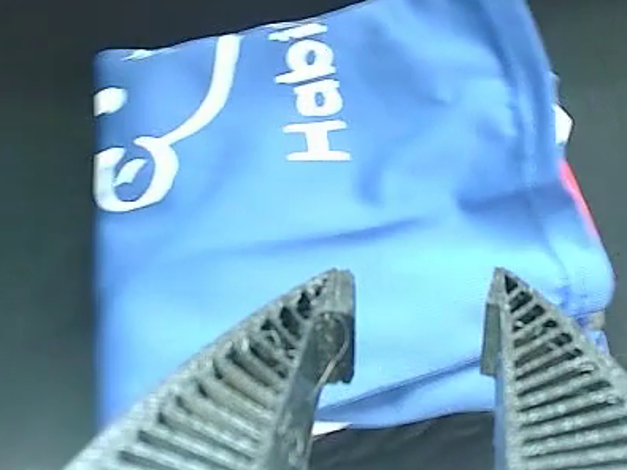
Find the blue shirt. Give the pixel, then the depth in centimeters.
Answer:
[332, 173], 26.4 centimeters

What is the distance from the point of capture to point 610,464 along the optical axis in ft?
0.283

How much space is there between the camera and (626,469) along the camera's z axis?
3.37 inches

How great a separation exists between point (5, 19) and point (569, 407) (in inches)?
13.50

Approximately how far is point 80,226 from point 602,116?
253mm

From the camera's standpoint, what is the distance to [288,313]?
12.0 centimetres

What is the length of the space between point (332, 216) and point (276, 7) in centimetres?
14.9

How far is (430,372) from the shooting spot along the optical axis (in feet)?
0.825

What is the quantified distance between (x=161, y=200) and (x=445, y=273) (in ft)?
0.342

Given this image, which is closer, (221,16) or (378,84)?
(378,84)

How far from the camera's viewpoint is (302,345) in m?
0.112

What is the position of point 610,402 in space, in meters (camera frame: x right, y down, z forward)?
(0.039, 0.022, 0.095)

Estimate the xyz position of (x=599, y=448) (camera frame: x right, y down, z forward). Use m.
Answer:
(0.035, 0.026, 0.088)

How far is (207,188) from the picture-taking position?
262 millimetres

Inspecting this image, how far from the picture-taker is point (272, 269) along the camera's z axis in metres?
0.249

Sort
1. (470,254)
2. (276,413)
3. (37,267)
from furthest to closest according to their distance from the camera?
(37,267)
(470,254)
(276,413)

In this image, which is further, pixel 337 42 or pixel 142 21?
pixel 142 21

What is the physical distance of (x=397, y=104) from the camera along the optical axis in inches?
10.73
